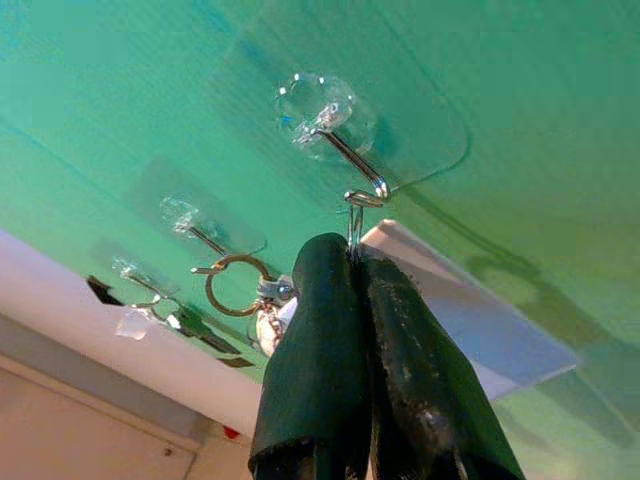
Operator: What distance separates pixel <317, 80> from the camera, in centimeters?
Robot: 9 cm
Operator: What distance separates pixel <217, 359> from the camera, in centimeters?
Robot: 36 cm
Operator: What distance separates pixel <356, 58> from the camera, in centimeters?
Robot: 9 cm
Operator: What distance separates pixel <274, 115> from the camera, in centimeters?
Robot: 11 cm
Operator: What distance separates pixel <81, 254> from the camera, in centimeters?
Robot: 27 cm
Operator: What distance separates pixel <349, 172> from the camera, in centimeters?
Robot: 11 cm
